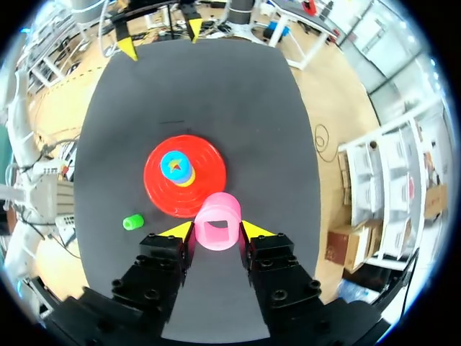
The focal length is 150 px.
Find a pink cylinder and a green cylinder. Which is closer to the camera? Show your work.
Pink cylinder: at (221, 207), depth: about 11.0 cm
Green cylinder: at (135, 221), depth: about 24.8 cm
Compare the depths: 11.0 < 24.8
Answer: pink cylinder
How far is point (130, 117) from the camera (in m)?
0.32
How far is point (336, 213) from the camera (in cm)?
115.6
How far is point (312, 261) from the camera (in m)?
0.31
